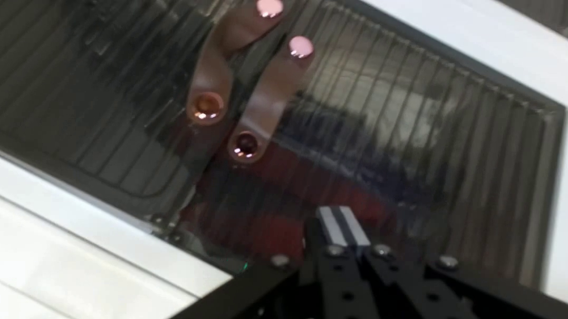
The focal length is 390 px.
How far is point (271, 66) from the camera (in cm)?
21.1
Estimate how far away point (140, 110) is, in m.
0.210
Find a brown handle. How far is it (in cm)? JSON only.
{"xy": [279, 85], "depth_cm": 20.6}
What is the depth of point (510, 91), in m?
0.272
